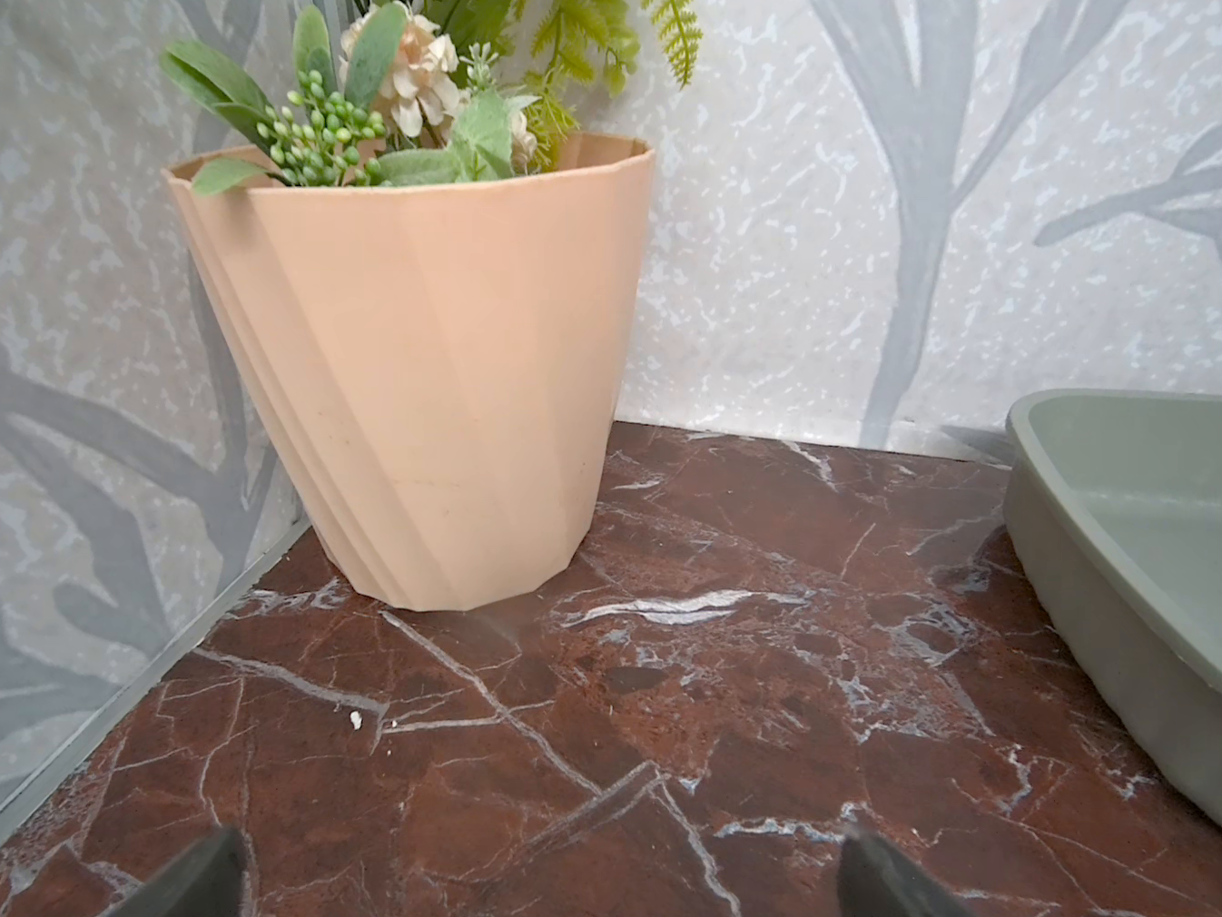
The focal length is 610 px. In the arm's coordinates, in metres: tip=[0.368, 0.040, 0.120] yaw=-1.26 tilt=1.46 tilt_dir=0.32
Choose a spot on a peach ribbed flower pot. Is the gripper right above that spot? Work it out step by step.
Peach ribbed flower pot: pixel (421, 375)
Spot straight below the gripper: below the picture
Offset right in the picture ≈ -0.040 m
Offset up in the picture ≈ 0.157 m
Picture right, in the arm's axes = (cos(yaw), sin(yaw)) = (cos(-1.26), sin(-1.26)) = (0.306, -0.952)
Picture up, in the arm's axes = (-sin(yaw), cos(yaw)) = (0.952, 0.306)
Move = offset right * picture right + offset up * picture up = -0.040 * (0.306, -0.952) + 0.157 * (0.952, 0.306) = (0.137, 0.086) m
Goal = tip + move = (0.368, 0.040) + (0.137, 0.086) = (0.505, 0.126) m
Length of the move = sqrt(0.137^2 + 0.086^2) = 0.162 m
Lined up (within 0.02 m)? 0.162 >= 0.02, so no
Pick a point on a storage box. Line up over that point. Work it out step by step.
Storage box: pixel (1213, 716)
Spot straight below the gripper: below the picture
Offset right in the picture ≈ 0.214 m
Offset up in the picture ≈ 0.079 m
Picture right, in the arm's axes = (cos(yaw), sin(yaw)) = (cos(-1.26), sin(-1.26)) = (0.306, -0.952)
Picture up, in the arm's axes = (-sin(yaw), cos(yaw)) = (0.952, 0.306)
Move = offset right * picture right + offset up * picture up = 0.214 * (0.306, -0.952) + 0.079 * (0.952, 0.306) = (0.141, -0.180) m
Goal = tip + move = (0.368, 0.040) + (0.141, -0.180) = (0.509, -0.140) m
Length of the move = sqrt(0.141^2 + (-0.180)^2) = 0.229 m
Lined up before the move (within 0.02 m)? 0.229 >= 0.02, so no
